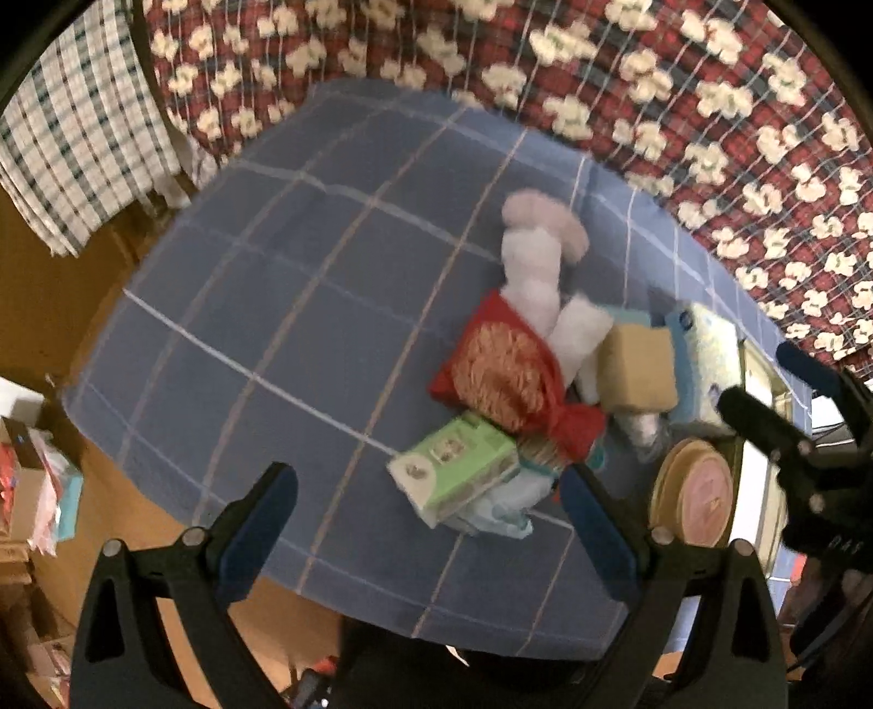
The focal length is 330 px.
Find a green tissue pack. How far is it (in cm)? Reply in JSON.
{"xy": [458, 463], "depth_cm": 18.7}
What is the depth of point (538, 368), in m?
0.20
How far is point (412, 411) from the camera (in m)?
0.23
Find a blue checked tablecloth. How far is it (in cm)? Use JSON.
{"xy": [283, 305], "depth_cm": 23.6}
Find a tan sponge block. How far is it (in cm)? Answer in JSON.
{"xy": [639, 368], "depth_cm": 20.0}
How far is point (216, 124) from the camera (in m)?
0.45
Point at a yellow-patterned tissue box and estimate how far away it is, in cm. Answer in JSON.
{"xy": [707, 359], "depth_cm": 23.6}
